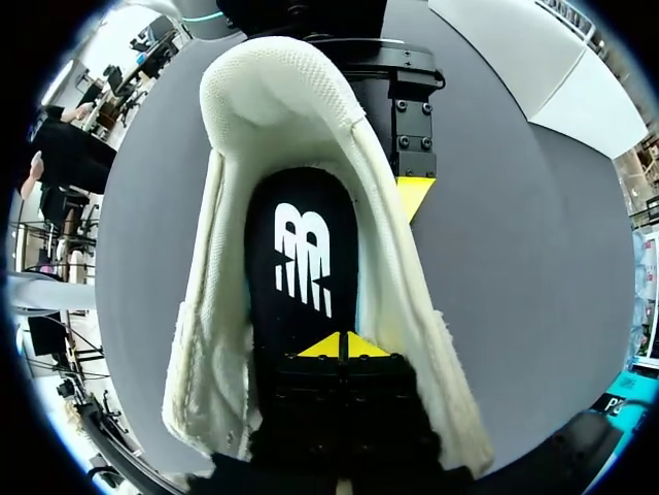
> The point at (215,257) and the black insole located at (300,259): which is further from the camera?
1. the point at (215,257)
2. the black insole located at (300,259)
2
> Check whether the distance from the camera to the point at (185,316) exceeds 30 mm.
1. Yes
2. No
1
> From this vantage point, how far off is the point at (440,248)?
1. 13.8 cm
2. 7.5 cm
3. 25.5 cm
1
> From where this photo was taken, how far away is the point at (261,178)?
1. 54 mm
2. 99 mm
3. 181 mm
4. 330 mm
2
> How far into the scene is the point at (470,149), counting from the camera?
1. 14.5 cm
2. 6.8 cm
1
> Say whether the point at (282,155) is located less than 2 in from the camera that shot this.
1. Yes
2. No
2
